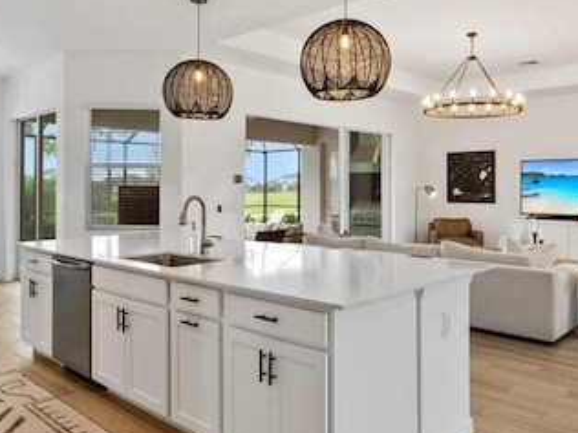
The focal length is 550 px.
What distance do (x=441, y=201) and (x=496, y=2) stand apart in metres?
5.17

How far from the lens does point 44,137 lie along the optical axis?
7277 millimetres

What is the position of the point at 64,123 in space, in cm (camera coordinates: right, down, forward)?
(-253, -108, 633)

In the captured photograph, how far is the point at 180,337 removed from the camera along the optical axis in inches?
115

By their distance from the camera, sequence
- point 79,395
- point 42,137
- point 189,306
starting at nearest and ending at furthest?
point 189,306
point 79,395
point 42,137

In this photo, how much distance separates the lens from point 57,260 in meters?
3.99

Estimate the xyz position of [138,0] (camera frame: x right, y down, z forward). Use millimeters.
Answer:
(-1239, -1792, 4496)

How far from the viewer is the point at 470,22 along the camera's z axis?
5.51 meters

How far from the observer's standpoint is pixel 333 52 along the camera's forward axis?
2890mm

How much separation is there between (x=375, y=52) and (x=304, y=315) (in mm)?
1467

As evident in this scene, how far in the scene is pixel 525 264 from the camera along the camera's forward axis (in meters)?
4.63

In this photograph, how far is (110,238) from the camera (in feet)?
15.4

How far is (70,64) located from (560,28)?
5.48 metres

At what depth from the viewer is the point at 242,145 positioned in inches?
269

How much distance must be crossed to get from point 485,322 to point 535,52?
380 cm

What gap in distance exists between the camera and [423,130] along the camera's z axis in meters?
9.70

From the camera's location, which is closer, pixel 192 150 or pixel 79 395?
pixel 79 395

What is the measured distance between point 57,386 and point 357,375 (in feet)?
7.96

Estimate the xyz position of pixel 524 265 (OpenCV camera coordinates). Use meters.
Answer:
(2.02, 0.42, 4.62)

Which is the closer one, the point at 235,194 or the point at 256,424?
the point at 256,424

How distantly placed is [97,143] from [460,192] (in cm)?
598

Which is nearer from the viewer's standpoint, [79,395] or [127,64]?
[79,395]

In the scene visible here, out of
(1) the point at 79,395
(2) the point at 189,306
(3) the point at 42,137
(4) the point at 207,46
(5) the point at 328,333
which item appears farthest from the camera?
(3) the point at 42,137
